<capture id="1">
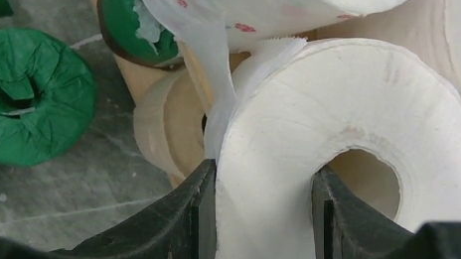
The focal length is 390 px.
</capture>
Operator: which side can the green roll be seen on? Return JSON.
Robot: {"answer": "left"}
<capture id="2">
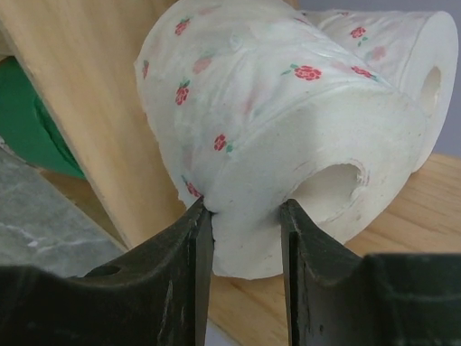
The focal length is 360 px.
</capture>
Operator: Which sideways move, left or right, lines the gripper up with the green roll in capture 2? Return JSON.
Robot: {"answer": "left"}
